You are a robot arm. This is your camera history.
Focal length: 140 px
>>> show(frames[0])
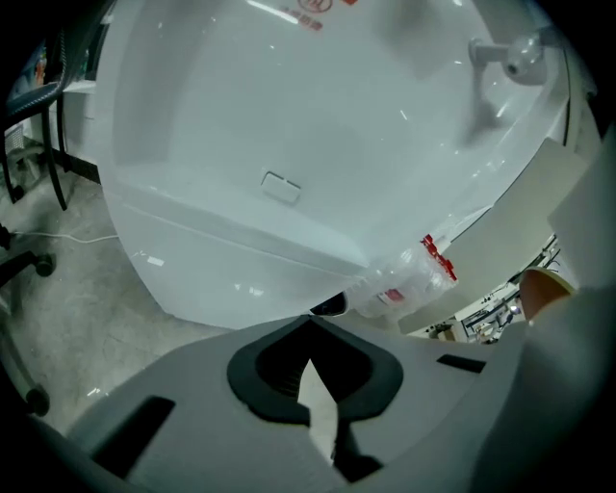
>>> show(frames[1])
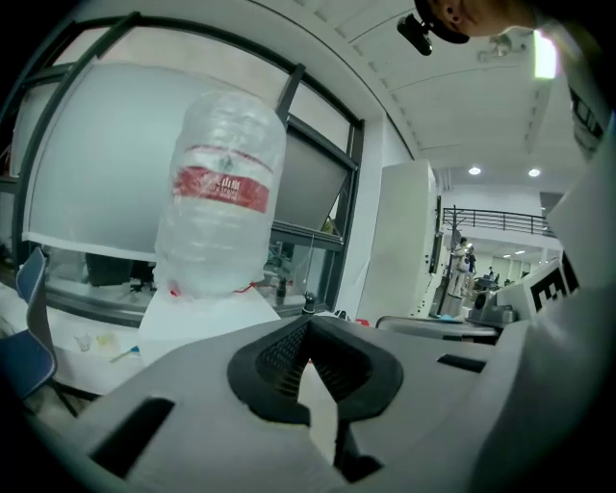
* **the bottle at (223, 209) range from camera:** 233 mm
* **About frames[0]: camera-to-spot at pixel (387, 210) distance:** 135 mm
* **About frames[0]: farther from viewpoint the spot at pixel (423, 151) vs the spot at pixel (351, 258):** the spot at pixel (351, 258)
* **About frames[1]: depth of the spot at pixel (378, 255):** 1135 mm
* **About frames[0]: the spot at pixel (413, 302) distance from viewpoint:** 701 mm
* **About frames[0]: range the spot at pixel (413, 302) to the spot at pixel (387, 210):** 867 mm
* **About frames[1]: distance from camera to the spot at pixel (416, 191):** 932 mm
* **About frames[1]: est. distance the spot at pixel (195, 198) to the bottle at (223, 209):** 53 mm
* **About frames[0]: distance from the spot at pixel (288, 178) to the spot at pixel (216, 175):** 56 mm
